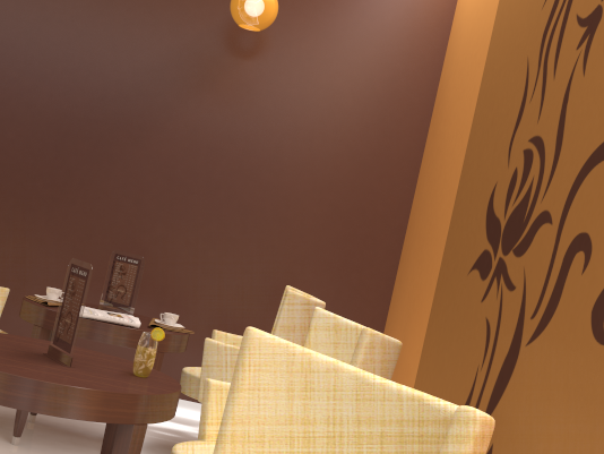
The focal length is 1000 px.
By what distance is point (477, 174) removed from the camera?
4.82m

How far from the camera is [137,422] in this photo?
3.01m

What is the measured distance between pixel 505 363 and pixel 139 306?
3530mm

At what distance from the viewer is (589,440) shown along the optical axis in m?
2.62

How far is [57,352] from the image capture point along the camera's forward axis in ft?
10.8

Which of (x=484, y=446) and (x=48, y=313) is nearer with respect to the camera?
(x=484, y=446)

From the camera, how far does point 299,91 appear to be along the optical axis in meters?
6.74

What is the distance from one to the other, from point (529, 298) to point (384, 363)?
61cm

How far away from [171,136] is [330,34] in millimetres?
1275

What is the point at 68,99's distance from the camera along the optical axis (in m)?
6.56

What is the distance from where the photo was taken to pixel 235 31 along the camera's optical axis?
22.0 feet

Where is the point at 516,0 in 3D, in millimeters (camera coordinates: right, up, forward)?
(1030, 1088, 4843)

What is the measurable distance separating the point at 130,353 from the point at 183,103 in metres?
1.70

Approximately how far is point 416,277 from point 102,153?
2.25 metres

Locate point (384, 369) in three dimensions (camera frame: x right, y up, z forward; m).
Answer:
(0.26, -0.46, 3.22)

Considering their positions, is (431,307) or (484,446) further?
(431,307)

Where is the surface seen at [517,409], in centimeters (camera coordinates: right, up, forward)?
(71, -60, 331)

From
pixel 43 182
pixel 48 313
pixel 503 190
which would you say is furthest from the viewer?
pixel 43 182

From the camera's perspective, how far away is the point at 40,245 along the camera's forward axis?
6528 mm

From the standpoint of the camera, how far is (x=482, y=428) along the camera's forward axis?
4.95 feet

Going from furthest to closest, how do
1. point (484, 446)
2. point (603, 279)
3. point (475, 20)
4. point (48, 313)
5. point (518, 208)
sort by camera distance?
1. point (475, 20)
2. point (48, 313)
3. point (518, 208)
4. point (603, 279)
5. point (484, 446)

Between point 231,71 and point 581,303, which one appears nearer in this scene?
point 581,303

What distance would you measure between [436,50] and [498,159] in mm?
2517
